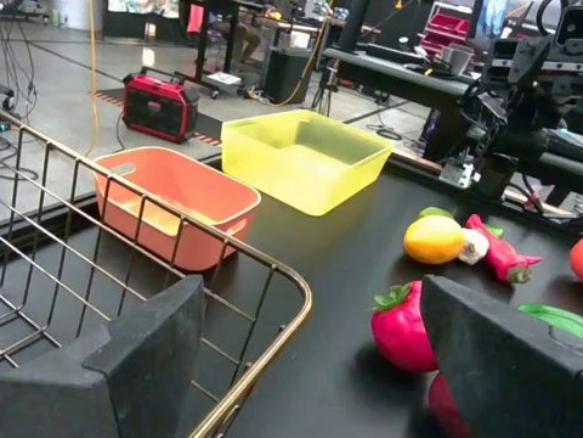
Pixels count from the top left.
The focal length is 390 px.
Which direction, left or right in the image, do you nudge the lemon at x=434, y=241 to move it farther from the green pepper at x=560, y=315?
Left.
Would it be correct to say the red fruit at x=401, y=338 sits farther from the lens than the lemon?
No.
Say someone nudges the lemon straight away from the middle of the picture. Would it slide left or right?
Right.
If someone said the lemon is farther from the camera than the red fruit at x=401, y=338, would they be right or wrong?
Right.
If the image is cropped to the columns between its right edge and the green pepper at x=560, y=315's center, is the red fruit at x=401, y=338's center inside the crop?
No.
Taking max over x of the image's centre point and the red fruit at x=401, y=338, which would be picked, the object or the centre?
The object.
